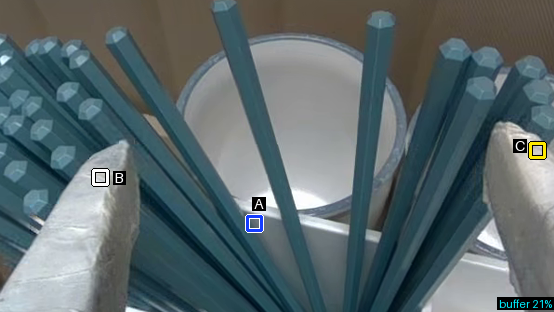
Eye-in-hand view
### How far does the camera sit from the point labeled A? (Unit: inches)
approximately 9.2 in

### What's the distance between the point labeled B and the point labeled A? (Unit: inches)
approximately 5.1 in

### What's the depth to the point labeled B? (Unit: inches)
approximately 4.3 in

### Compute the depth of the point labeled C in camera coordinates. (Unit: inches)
approximately 4.4 in

